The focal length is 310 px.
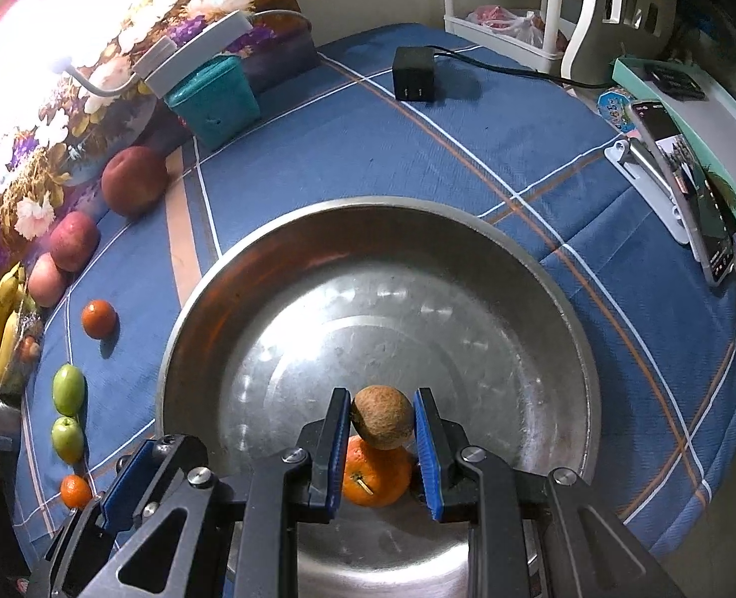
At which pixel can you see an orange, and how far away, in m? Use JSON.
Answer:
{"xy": [377, 476], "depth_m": 0.112}

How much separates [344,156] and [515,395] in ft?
0.68

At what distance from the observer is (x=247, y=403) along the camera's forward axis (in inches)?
6.51

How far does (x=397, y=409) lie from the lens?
106 millimetres

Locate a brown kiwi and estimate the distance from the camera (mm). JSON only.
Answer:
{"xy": [381, 416], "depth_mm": 104}

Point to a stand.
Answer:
(666, 211)

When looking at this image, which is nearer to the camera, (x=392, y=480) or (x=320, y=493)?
(x=320, y=493)

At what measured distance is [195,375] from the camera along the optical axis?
159mm

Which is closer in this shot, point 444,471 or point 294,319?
point 444,471

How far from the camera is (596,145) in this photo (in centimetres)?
19.7

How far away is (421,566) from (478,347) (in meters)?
0.12

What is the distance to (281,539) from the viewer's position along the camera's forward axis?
0.05 metres

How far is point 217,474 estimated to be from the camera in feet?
0.47

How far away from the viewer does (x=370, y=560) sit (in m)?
0.12

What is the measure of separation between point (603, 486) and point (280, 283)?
227mm

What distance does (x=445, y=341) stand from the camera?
0.16m

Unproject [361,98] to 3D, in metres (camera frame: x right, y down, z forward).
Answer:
(-0.008, -0.197, 0.256)

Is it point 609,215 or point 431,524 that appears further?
point 609,215

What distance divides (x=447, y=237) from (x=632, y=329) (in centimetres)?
13.3

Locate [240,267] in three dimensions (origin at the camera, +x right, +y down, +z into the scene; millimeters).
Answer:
(-74, -19, 169)
